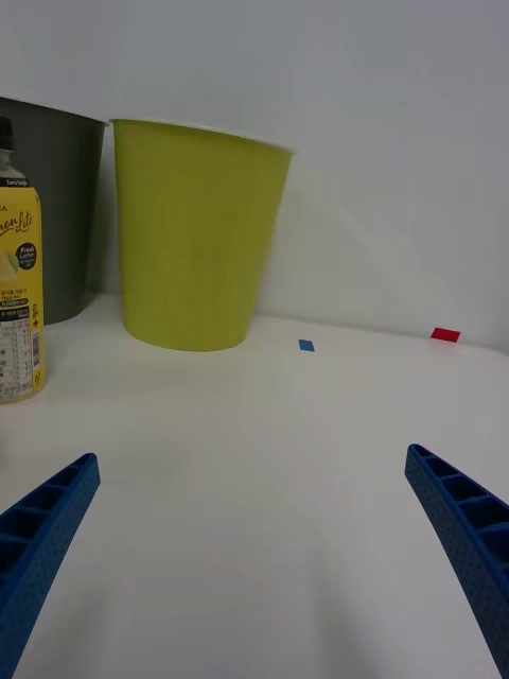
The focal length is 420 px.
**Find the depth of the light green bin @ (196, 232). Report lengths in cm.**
41.5 cm from the camera.

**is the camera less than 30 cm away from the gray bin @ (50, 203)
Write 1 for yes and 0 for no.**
0

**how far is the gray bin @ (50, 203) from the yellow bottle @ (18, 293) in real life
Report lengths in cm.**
Roughly 17.2 cm.

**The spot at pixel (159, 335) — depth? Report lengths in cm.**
Close to 46.8 cm.

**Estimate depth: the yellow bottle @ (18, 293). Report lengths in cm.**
Roughly 29.9 cm.

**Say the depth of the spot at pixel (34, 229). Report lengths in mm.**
Approximately 297 mm.

